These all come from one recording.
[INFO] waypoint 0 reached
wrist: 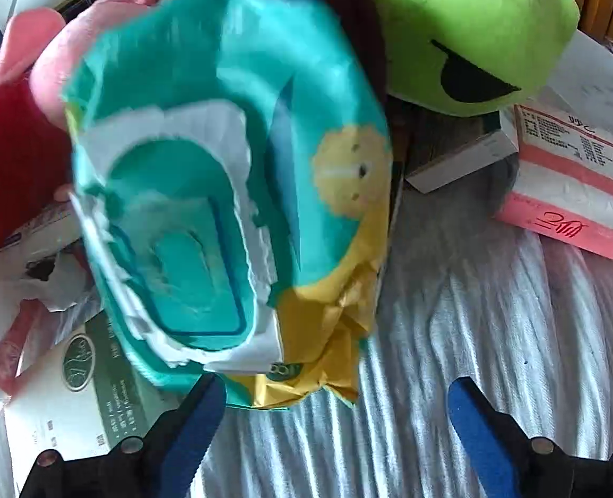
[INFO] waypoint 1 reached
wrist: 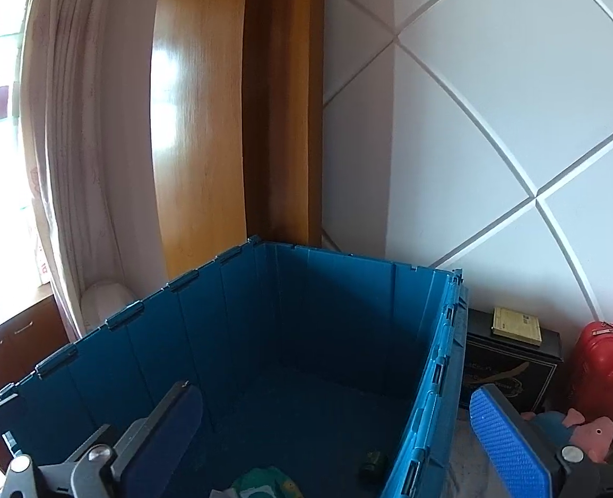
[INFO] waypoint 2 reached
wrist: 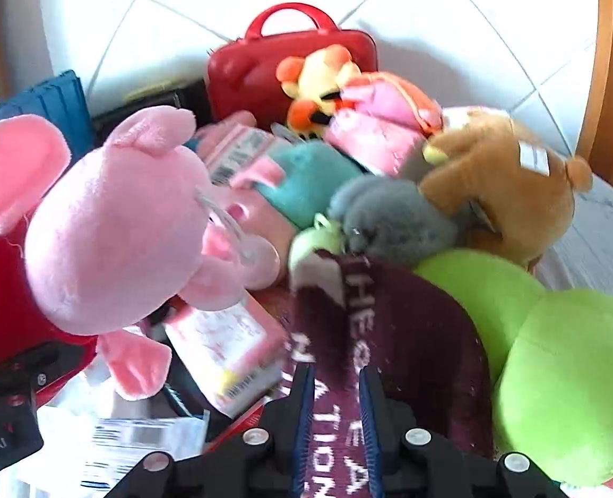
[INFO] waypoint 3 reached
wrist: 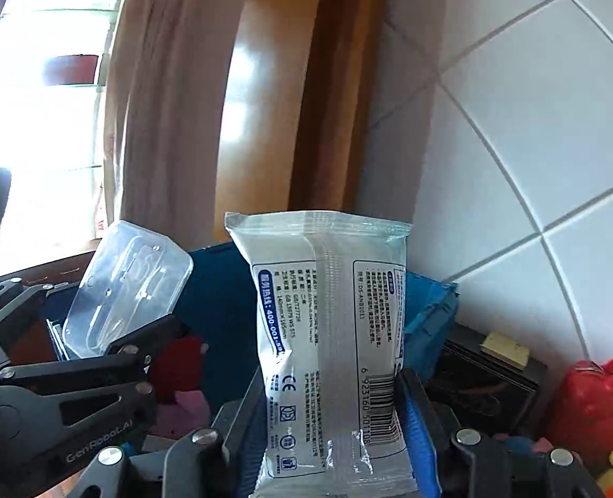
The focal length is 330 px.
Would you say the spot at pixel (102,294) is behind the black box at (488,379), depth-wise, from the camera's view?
No
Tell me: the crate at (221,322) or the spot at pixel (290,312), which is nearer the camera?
The spot at pixel (290,312)
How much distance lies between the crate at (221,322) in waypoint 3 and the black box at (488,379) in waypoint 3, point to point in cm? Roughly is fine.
~56 centimeters
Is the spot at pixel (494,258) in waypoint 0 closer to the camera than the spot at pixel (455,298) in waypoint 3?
Yes
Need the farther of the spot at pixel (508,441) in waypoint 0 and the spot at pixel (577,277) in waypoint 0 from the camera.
The spot at pixel (577,277) in waypoint 0
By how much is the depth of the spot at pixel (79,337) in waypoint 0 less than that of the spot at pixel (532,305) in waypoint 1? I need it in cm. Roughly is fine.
42 centimeters
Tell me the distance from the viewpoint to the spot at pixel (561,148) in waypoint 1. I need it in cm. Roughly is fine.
~46 centimeters
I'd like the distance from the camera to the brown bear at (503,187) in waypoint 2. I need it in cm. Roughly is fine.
~18 centimeters
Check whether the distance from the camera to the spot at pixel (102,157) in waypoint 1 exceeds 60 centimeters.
Yes
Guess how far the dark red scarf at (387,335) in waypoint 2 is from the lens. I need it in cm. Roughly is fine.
~14 centimeters
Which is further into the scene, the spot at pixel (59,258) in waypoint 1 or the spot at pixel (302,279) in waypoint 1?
The spot at pixel (59,258) in waypoint 1
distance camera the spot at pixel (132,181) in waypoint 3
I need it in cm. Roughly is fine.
~121 centimeters
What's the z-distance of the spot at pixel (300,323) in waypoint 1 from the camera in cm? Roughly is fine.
~68 centimeters
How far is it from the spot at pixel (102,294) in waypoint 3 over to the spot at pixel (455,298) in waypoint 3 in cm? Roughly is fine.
~55 centimeters
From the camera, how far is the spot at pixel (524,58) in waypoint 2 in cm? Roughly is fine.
~56 centimeters
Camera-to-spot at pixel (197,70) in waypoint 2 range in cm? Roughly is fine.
~63 centimeters
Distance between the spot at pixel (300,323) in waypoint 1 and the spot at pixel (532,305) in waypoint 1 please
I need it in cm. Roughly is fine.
~51 centimeters
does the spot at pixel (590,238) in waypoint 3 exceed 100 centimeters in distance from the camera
No
